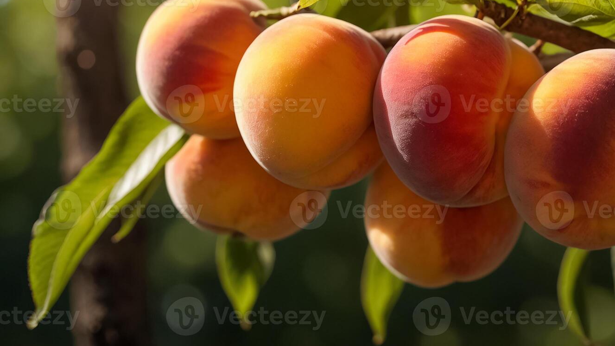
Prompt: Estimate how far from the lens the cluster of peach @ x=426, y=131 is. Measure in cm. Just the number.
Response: 27.9

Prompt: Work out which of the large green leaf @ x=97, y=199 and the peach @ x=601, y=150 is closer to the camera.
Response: peach

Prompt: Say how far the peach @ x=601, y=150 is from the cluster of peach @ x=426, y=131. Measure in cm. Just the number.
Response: 5.9

